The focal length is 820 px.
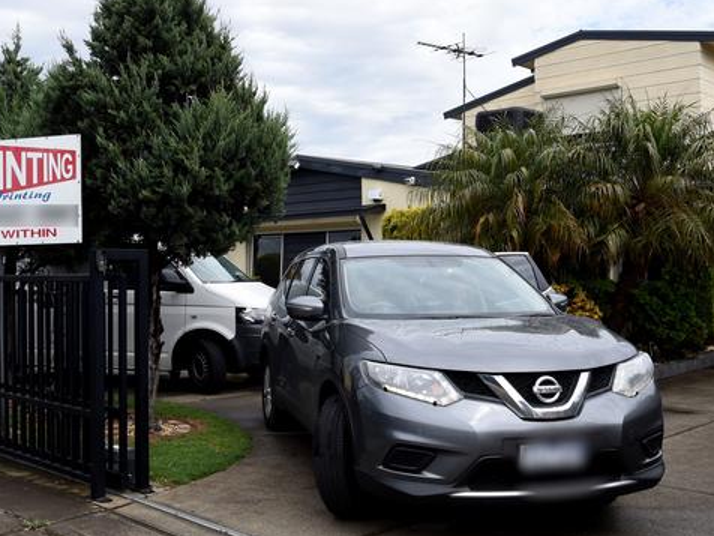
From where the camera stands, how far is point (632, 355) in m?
4.61

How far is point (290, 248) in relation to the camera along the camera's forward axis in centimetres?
1678

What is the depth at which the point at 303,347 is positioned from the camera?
229 inches

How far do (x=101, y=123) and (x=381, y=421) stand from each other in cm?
382

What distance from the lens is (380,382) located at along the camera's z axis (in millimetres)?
4309

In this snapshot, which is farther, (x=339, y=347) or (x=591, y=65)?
(x=591, y=65)

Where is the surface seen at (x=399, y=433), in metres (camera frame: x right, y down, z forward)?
(0.21, 0.83, 4.11)

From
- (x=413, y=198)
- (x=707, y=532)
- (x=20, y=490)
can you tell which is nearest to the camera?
(x=707, y=532)

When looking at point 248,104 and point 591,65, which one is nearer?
point 248,104

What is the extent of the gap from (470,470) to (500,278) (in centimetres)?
217

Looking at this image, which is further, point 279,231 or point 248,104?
point 279,231

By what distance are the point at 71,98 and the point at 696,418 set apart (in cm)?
627

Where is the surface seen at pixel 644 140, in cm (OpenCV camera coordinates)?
(352, -156, 1001)

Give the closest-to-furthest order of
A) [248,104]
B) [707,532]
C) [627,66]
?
[707,532] < [248,104] < [627,66]

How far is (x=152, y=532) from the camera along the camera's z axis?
4711mm

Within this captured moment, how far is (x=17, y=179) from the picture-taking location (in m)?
6.88

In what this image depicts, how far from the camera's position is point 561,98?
16.6 metres

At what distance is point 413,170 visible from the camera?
14273 mm

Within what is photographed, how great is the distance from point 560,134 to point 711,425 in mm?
4522

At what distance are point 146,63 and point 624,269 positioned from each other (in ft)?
22.0

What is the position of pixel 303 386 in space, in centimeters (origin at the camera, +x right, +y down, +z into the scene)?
(-37, 82, 572)

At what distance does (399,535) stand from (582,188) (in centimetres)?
658

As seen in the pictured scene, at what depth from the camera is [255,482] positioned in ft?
18.8
